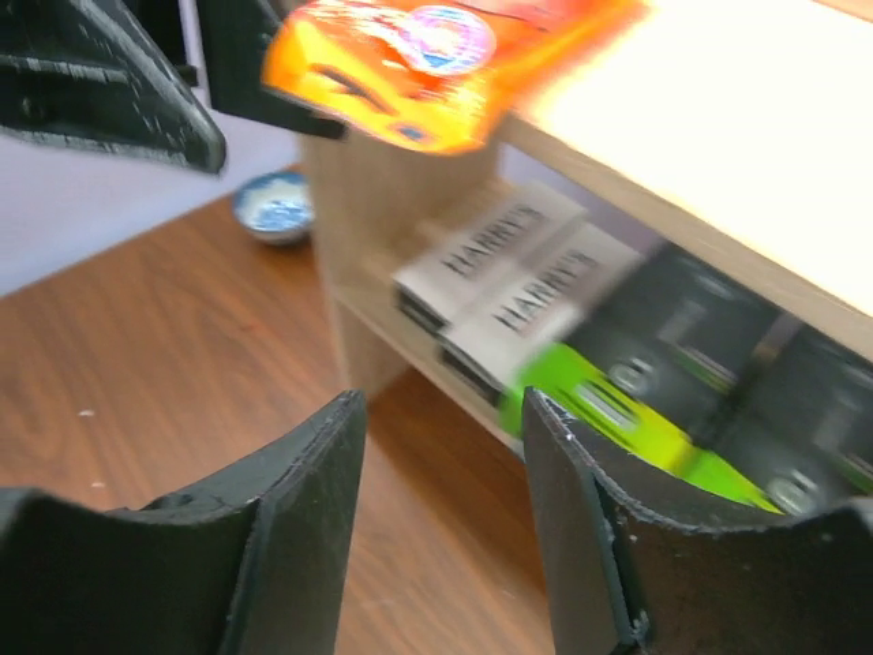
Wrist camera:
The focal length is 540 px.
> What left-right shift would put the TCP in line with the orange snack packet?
left by 0.5cm
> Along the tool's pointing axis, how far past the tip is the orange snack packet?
8.7cm
